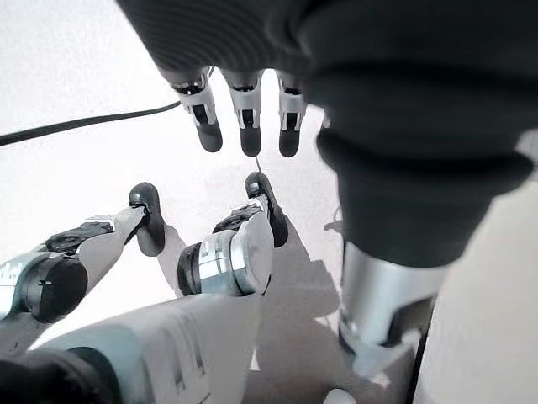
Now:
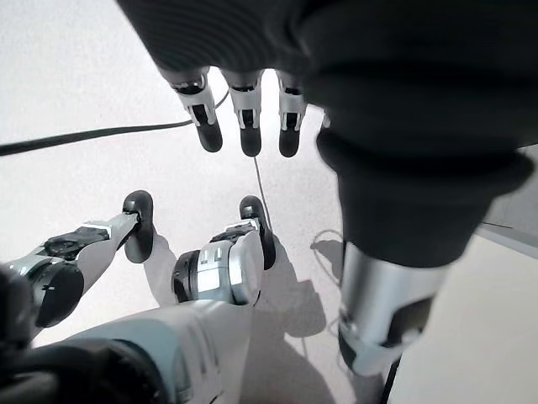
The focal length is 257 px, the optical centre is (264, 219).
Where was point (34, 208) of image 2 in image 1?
[46, 209]
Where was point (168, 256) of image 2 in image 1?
[179, 245]
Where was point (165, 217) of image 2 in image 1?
[172, 206]
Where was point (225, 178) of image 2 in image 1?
[228, 161]
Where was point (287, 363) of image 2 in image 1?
[308, 342]
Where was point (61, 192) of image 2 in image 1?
[70, 191]
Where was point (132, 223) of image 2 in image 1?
[139, 216]
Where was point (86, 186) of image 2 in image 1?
[92, 183]
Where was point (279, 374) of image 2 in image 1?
[300, 354]
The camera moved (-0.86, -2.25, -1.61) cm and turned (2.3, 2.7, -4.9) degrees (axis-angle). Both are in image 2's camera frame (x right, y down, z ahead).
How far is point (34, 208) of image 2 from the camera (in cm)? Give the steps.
Match in image 1: (46, 209)
Lens distortion: small
Corrected for the turn = (46, 209) rotated by (-2.3, -2.7, 4.9) degrees = (26, 199)
Parallax in y = 199 − 208 = -9 px, too small to triangulate
Depth by eye ≈ 75.7 cm
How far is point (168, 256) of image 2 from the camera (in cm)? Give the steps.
Match in image 1: (179, 245)
Lens distortion: small
Corrected for the turn = (179, 245) rotated by (-2.3, -2.7, 4.9) degrees = (163, 248)
Parallax in y = 248 − 256 = -8 px, too small to triangulate
Depth by eye ≈ 70.6 cm
